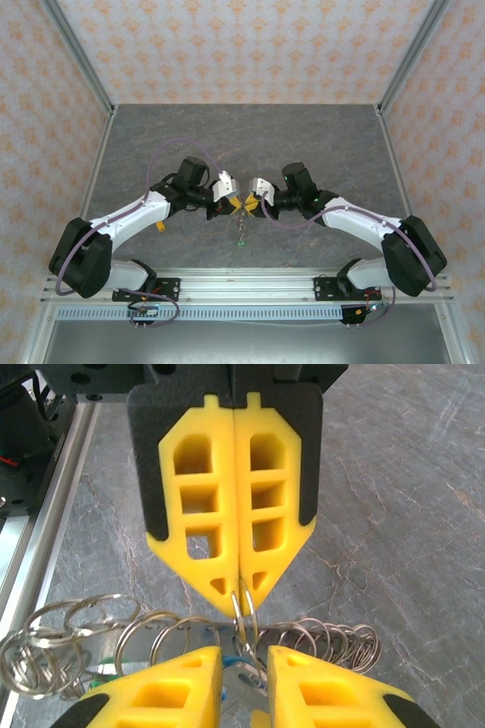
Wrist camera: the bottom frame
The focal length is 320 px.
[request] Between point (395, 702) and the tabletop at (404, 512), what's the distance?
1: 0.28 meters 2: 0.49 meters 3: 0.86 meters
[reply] 1
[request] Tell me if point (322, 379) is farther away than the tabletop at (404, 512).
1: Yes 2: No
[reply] 2
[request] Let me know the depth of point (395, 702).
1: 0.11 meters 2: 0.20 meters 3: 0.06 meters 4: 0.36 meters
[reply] 3
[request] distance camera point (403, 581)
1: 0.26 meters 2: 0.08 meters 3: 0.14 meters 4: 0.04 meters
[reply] 1
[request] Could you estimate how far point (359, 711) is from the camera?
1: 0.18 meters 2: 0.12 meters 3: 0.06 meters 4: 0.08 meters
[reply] 3
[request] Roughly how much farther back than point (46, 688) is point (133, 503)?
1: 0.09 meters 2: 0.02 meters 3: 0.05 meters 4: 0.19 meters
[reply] 4
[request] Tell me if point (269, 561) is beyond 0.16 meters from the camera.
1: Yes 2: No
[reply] 2
